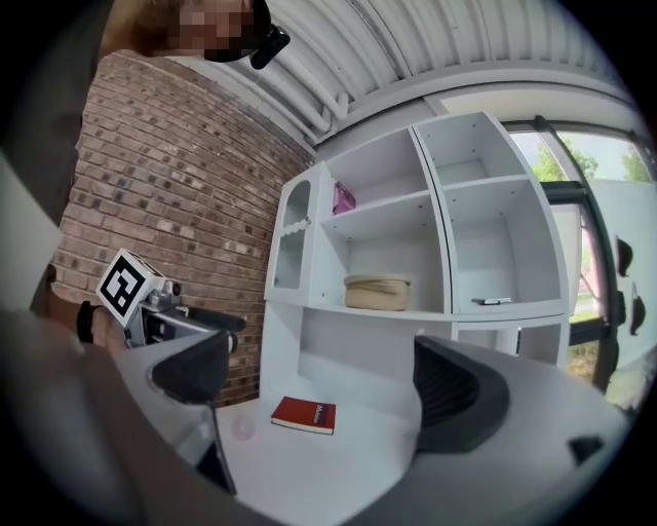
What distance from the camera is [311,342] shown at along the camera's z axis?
2.870 ft

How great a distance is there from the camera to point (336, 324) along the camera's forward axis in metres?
0.804

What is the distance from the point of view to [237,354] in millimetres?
664

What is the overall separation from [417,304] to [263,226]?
85.8cm

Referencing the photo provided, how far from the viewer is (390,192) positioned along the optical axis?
68.4cm

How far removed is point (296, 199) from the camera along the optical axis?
76.2 cm

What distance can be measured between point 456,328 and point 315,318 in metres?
0.748

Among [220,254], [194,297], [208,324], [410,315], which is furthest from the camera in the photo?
[220,254]

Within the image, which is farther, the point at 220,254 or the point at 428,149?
the point at 220,254

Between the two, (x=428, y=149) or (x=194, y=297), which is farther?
(x=194, y=297)

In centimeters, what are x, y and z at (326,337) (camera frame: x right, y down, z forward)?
(1.6, 42.2, 81.8)

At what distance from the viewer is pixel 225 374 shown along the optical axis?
0.086 metres

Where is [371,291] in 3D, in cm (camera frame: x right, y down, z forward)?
(13.2, 8.2, 42.2)

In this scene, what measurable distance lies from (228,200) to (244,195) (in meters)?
0.104

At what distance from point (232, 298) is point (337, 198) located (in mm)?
687

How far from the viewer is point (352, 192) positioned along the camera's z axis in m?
0.818

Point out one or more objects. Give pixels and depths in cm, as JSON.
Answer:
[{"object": "top shelf", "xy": [395, 200], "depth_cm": 41.0}]

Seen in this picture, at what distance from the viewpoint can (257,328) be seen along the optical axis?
77.1cm
